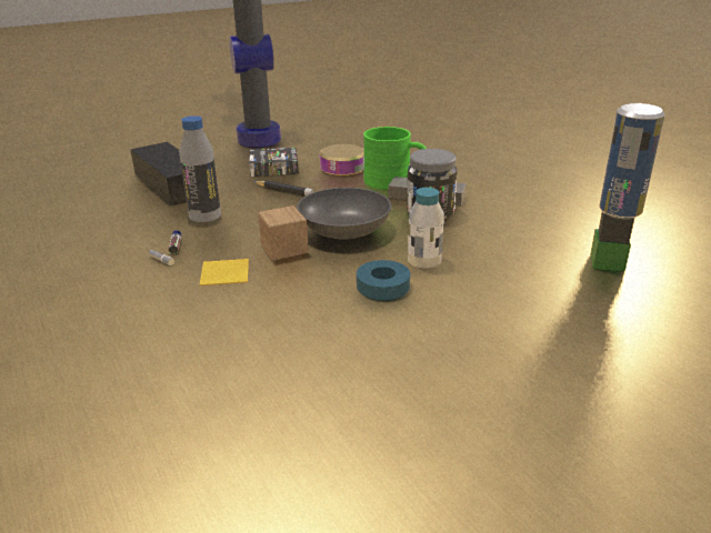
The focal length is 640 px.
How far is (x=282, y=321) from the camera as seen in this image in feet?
2.50

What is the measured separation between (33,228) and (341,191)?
479 mm

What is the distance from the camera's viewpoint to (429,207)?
2.733ft

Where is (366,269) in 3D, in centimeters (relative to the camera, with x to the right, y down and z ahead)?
(1.4, 0.4, 82.9)

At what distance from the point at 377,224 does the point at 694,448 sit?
49.1cm

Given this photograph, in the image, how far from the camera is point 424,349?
71.0 cm

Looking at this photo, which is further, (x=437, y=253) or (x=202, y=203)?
(x=202, y=203)

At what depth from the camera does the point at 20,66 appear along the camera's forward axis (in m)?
2.04

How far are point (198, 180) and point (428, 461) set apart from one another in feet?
1.93

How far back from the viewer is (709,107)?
1.53 metres

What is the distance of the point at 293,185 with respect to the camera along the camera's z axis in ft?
3.60

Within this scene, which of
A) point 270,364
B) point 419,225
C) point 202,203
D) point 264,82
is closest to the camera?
point 270,364

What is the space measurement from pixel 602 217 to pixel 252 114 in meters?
0.74

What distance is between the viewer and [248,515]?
51.8cm

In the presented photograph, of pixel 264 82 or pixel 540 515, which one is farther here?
pixel 264 82

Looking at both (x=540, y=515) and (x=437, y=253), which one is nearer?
(x=540, y=515)

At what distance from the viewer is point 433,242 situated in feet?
2.79

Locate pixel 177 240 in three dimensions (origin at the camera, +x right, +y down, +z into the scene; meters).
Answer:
(-0.256, -0.037, 0.923)

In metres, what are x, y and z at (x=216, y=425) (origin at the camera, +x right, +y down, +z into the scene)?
(-0.132, 0.151, 0.609)

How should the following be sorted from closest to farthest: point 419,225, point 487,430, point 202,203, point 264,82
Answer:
1. point 487,430
2. point 419,225
3. point 202,203
4. point 264,82

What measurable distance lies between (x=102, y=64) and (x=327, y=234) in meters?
1.48

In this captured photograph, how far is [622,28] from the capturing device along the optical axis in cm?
250.3

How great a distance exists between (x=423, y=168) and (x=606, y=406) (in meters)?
0.46
